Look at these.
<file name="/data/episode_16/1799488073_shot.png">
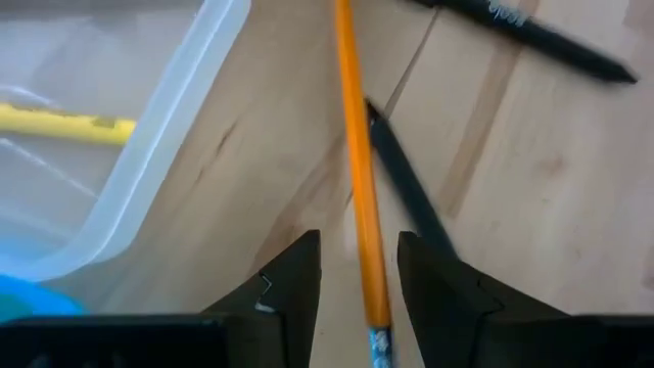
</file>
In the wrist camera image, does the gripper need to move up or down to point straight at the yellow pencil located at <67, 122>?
up
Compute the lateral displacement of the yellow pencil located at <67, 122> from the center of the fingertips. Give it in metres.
0.108 left
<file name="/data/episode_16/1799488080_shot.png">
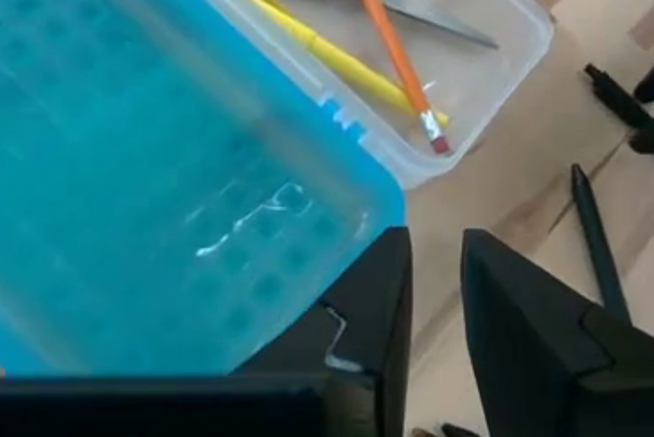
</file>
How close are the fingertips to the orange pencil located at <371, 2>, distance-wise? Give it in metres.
0.223
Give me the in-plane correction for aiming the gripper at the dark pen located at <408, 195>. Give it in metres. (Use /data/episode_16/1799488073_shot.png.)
0.023 right, 0.004 up
